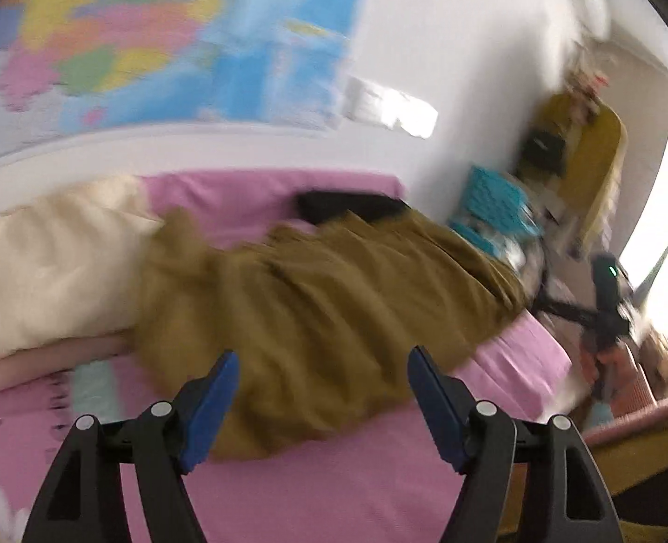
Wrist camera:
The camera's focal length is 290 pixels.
<question>how far is pixel (310, 108) from pixel (330, 401) in real life</question>
<answer>45.6 cm</answer>
<question>how far is pixel (158, 148) from pixel (407, 480) in real life</question>
<answer>49.0 cm</answer>
<question>how far is pixel (109, 110) from pixel (378, 119) in real life</question>
<answer>49.8 cm</answer>
